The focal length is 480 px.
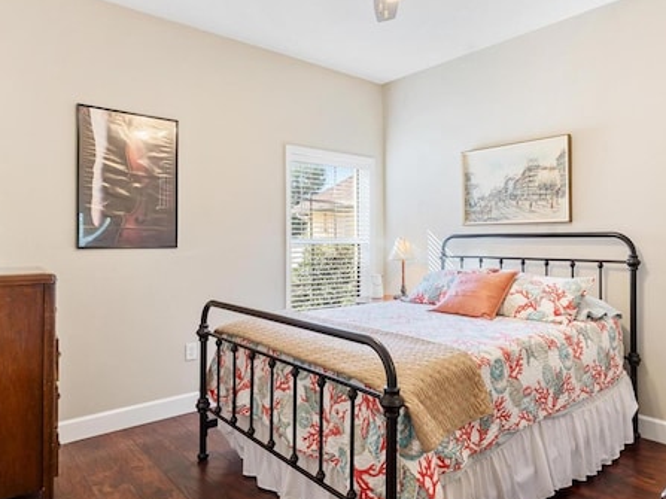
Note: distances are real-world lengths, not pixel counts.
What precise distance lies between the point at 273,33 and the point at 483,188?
1953 millimetres

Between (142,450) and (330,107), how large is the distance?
297cm

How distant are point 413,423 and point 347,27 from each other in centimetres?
281

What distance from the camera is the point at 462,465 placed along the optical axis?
1.79 meters

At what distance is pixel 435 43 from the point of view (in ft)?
11.9

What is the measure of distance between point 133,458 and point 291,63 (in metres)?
3.05

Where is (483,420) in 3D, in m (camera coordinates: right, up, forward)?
(0.61, -0.69, 1.91)

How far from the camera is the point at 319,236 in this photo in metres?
4.29

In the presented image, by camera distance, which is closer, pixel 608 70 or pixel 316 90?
pixel 608 70

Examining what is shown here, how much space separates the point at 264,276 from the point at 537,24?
2740mm

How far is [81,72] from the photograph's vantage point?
124 inches

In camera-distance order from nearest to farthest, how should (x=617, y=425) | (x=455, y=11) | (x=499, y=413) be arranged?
(x=499, y=413), (x=617, y=425), (x=455, y=11)

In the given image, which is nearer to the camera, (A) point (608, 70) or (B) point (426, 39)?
(A) point (608, 70)

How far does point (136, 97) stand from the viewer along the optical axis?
3.33 metres

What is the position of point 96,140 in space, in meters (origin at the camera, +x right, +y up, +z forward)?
(-1.47, 0.68, 3.19)

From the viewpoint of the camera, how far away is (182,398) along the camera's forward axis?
355 cm

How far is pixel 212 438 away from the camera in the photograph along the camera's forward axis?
3094 millimetres

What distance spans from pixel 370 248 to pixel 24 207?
2701mm

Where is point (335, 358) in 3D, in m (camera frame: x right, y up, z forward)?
(0.02, -0.44, 1.98)

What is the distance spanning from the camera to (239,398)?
260 cm

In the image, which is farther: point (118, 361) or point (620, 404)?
point (118, 361)

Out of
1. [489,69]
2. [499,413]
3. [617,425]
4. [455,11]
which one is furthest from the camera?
[489,69]

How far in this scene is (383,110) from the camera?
470 cm
